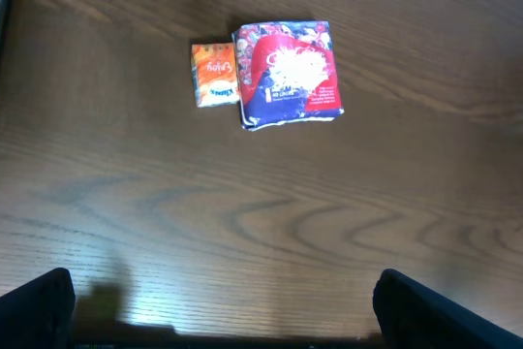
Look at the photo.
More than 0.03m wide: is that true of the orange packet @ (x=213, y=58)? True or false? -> True.
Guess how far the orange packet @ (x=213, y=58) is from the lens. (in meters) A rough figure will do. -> 0.39m.
